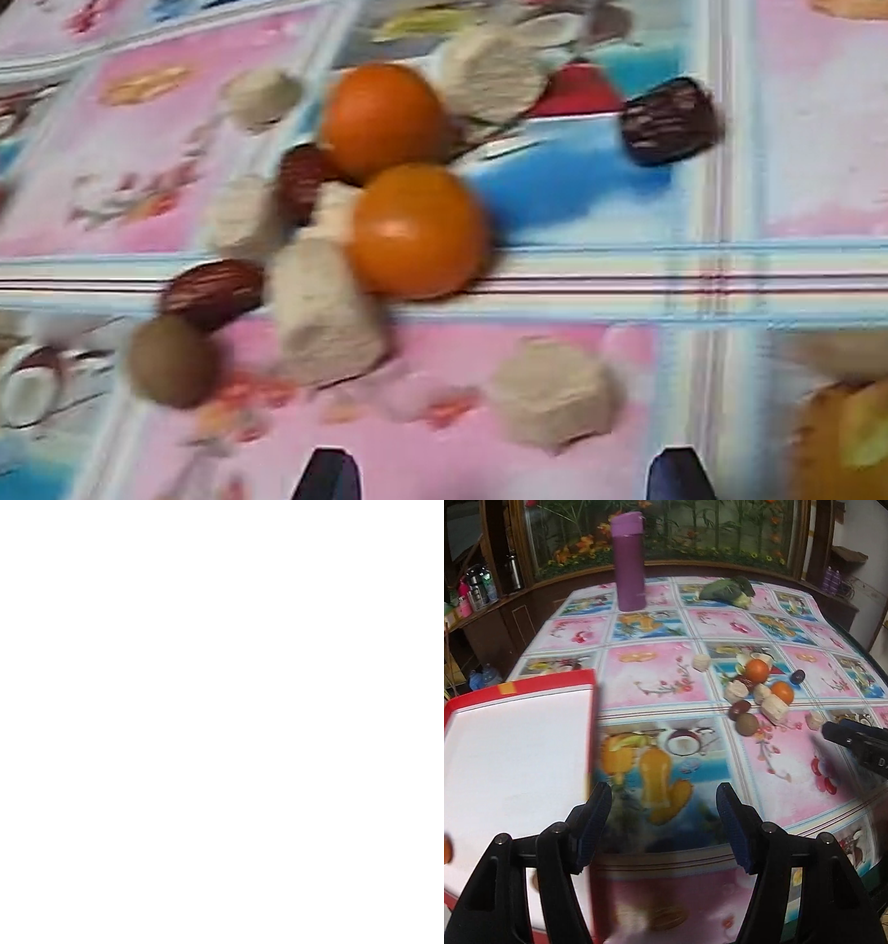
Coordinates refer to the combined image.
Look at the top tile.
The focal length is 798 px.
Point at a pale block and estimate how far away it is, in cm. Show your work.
Position in the image: (555, 392)
Endpoints: (492, 373), (618, 419)
Size in the image = sqrt((618 - 492)**2 + (419 - 373)**2) = 134 px
Real size ~ 2.6 cm
Depth = focal length * real size / size in the image = 798 * 2.6 / 134 = 15.5 cm
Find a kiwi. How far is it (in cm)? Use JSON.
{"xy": [173, 361], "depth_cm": 17.9}
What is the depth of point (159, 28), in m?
0.34
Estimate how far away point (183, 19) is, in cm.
34.1
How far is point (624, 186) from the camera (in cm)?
19.4
